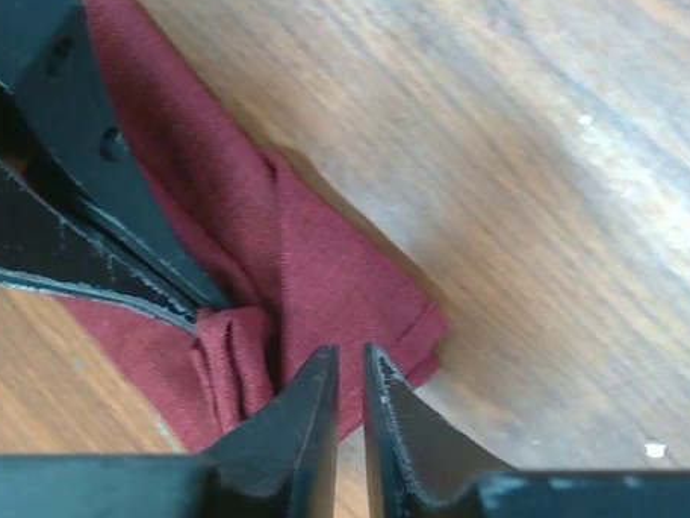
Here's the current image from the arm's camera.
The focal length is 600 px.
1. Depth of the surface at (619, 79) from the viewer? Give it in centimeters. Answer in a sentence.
The camera is separated from the surface at (619, 79) by 16.9 centimeters.
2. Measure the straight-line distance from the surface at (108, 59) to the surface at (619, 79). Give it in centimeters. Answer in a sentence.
The 3D distance between the surface at (108, 59) and the surface at (619, 79) comes to 16.4 centimeters.
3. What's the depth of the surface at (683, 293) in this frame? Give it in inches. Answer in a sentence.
Along the camera's viewing axis, the surface at (683, 293) is 6.9 inches out.
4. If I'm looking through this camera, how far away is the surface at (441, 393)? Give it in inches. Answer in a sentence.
The surface at (441, 393) has a depth from the camera of 7.9 inches.
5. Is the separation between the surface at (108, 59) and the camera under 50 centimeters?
yes
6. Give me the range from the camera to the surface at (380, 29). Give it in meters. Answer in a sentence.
The surface at (380, 29) lies at roughly 0.185 meters from the camera.
